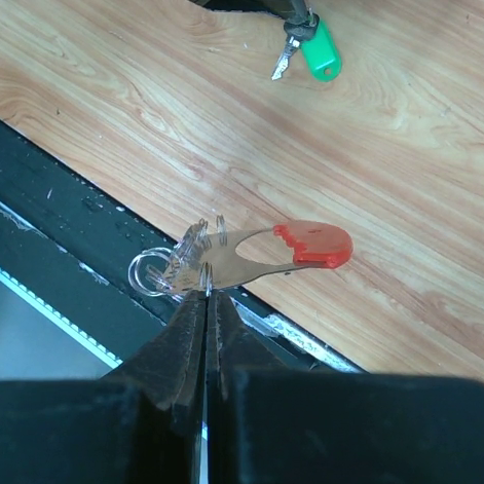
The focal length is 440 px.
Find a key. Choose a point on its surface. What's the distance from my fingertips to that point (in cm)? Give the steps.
Where the fingertips would meet: at (187, 297), depth ≈ 14.9 cm
Key: at (292, 43), depth ≈ 32.5 cm
Forward = object depth - fingertip depth = 32.5 - 14.9 = 17.6 cm
Right of the fingertips ≈ 7.0 cm
Down from the fingertips ≈ -16.7 cm
Distance = √(forward² + right² + down²) = √(17.6² + 7.0² + (-16.7)²) = 25.3 cm
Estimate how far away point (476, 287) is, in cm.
31.3
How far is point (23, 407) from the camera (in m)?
0.033
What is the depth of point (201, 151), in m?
0.357
